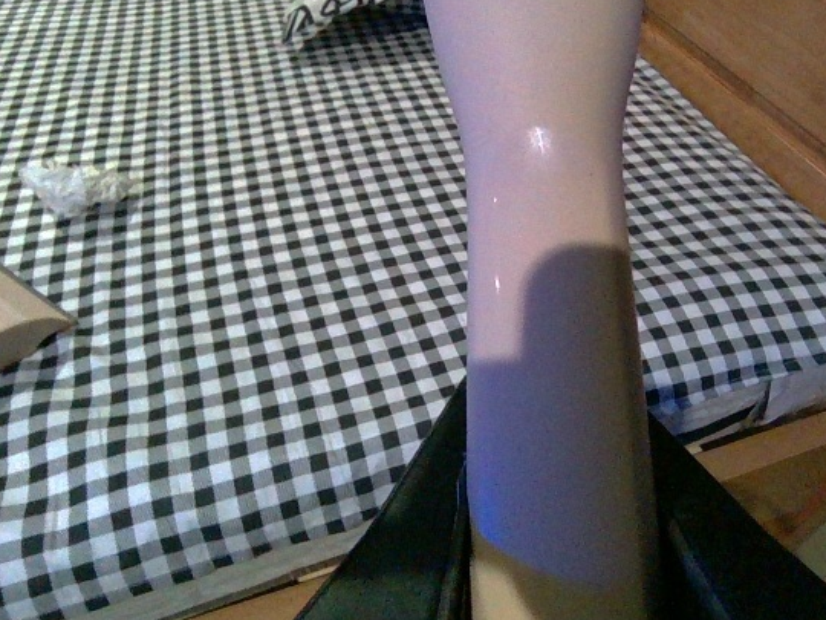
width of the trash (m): 0.038
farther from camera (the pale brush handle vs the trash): trash
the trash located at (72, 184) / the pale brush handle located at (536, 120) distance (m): 0.498
